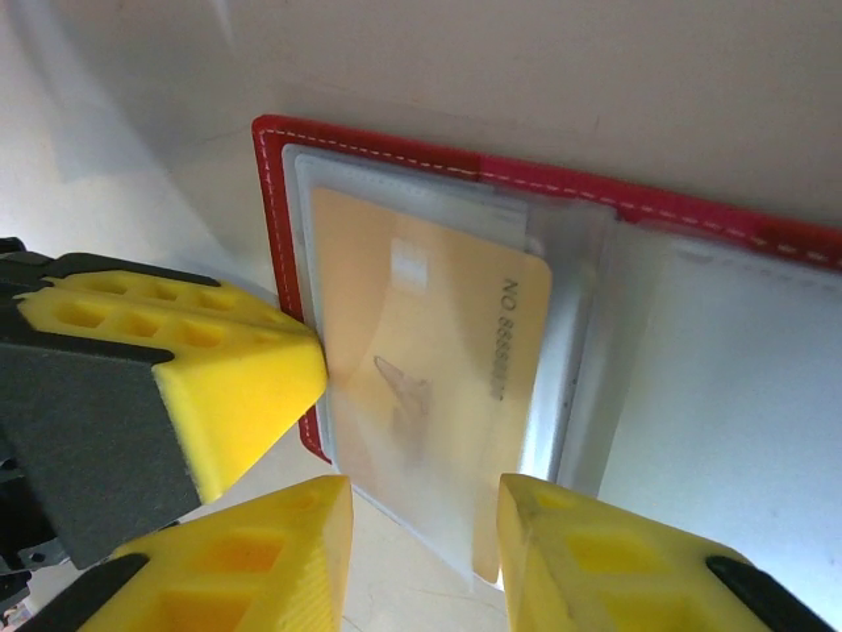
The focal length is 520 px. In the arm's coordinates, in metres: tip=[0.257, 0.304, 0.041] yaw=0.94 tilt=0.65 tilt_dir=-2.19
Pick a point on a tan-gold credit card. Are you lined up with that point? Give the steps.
Tan-gold credit card: at (434, 369)
Where the gripper would land if lowered vertically: (477, 448)
Offset right in the picture ~ -0.011 m
Offset up in the picture ~ 0.015 m
Picture right, in the arm's axes = (cos(yaw), sin(yaw)) = (cos(0.94), sin(0.94)) = (0.590, 0.808)
Picture up, in the arm's axes = (-sin(yaw), cos(yaw)) = (-0.808, 0.590)
Move = offset right * picture right + offset up * picture up = -0.011 * (0.590, 0.808) + 0.015 * (-0.808, 0.590) = (-0.019, 0.000) m
Target = tip + move = (0.257, 0.304) + (-0.019, 0.000) = (0.238, 0.304) m
Length of the move = sqrt((-0.019)**2 + 0.000**2) = 0.019 m
Lined up (within 0.02 m)? 0.019 < 0.02, so yes
